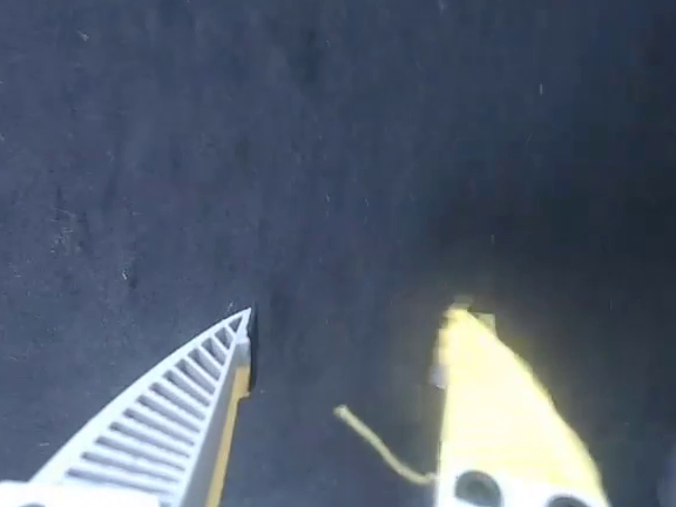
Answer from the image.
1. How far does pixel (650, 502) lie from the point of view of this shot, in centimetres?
20.1 cm
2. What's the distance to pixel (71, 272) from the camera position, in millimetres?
221 mm
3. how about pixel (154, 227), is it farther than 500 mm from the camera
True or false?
false
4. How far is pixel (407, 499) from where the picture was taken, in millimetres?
212 mm
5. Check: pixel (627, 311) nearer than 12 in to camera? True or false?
true
